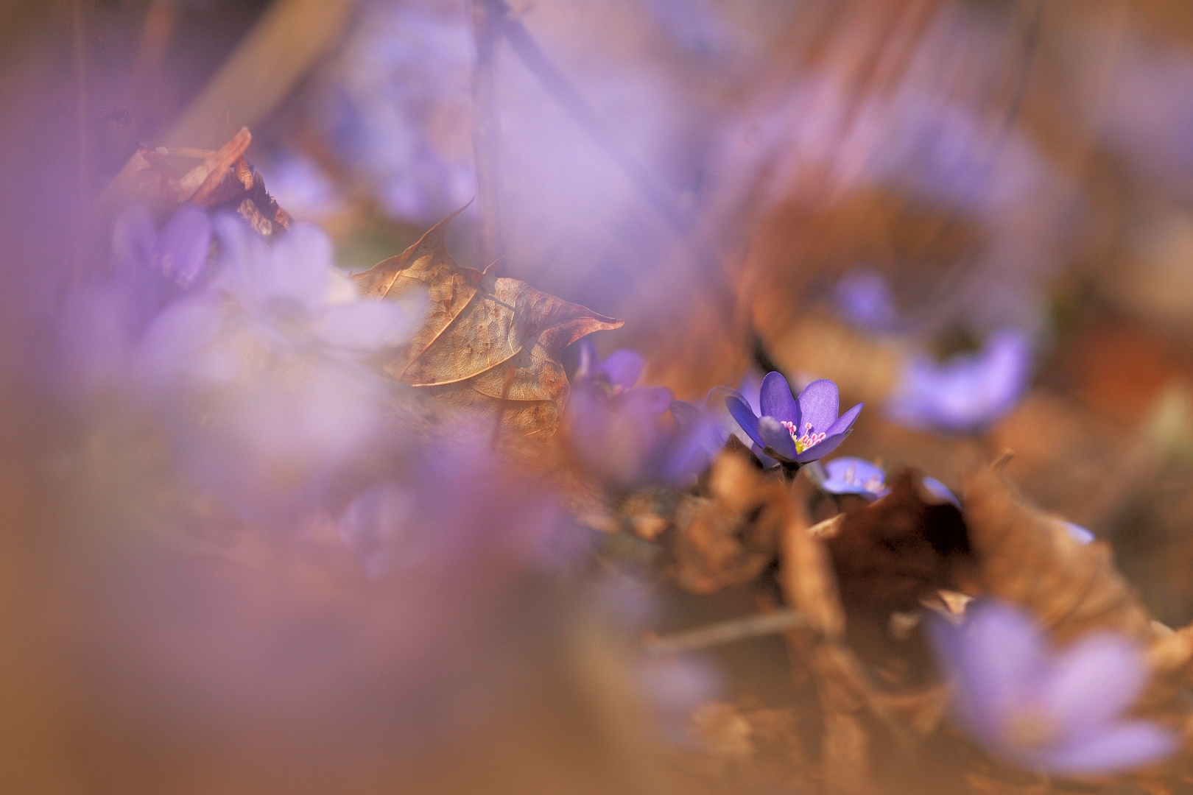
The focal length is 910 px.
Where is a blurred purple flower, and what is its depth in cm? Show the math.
Location: (269, 369)
Endpoints: (234, 500), (311, 228)
Apparent size = √((311 − 234)² + (500 − 228)²) = 283 px
True size ≈ 2.8 cm
Distance = focal length × true size ÷ apparent size = 910 × 2.8 ÷ 283 = 9.0 cm
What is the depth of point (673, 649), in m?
0.088
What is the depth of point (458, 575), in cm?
8.1
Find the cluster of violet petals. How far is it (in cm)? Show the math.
Location: (1049, 695)
Endpoints: (932, 635), (1171, 752)
Apparent size = √((1171 − 932)² + (752 − 635)²) = 266 px
True size ≈ 2.7 cm
Distance = focal length × true size ÷ apparent size = 910 × 2.7 ÷ 266 = 9.2 cm
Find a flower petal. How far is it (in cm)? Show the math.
Location: (990, 662)
Endpoints: (988, 740), (992, 600)
Apparent size = √((992 − 988)² + (740 − 600)²) = 140 px
True size ≈ 1.4 cm
Distance = focal length × true size ÷ apparent size = 910 × 1.4 ÷ 140 = 9.1 cm
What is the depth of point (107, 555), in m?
0.075
